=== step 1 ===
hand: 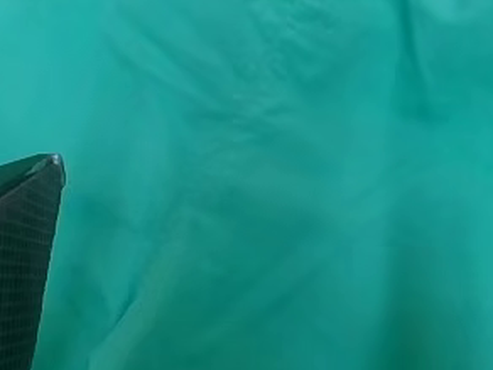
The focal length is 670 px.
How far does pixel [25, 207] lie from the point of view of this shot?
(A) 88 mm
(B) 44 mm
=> A
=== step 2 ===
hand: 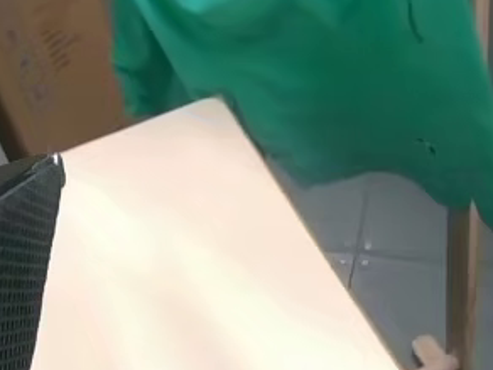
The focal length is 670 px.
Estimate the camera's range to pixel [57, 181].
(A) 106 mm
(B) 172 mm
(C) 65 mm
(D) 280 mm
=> A
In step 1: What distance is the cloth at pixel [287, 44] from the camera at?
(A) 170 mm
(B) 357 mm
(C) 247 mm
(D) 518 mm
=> A
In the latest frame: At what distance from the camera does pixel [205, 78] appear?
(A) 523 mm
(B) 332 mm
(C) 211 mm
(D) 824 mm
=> A
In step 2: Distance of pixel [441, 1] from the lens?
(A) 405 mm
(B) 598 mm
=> A
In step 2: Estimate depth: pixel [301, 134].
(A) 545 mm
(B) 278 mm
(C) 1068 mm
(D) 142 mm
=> A
